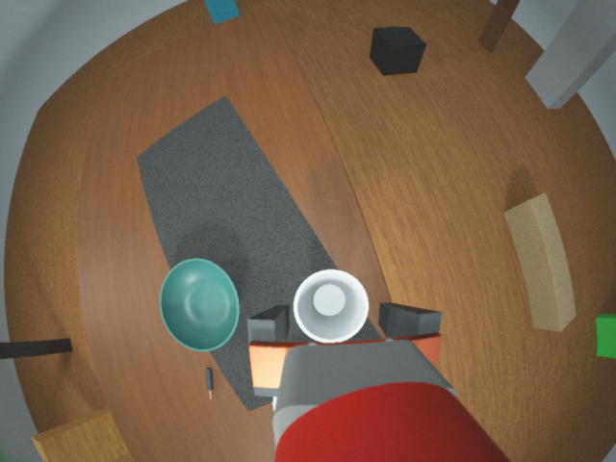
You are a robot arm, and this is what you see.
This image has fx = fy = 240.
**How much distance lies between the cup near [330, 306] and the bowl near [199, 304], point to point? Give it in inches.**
roughly 7.2 in

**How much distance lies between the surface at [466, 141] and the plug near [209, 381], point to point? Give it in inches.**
roughly 71.8 in

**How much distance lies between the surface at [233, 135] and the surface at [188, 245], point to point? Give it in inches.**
roughly 7.7 in

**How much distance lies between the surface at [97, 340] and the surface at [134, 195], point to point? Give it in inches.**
roughly 11.6 in

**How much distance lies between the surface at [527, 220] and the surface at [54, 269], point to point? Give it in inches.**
roughly 147.7 in

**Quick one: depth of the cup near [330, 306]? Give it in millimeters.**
roughly 299 mm

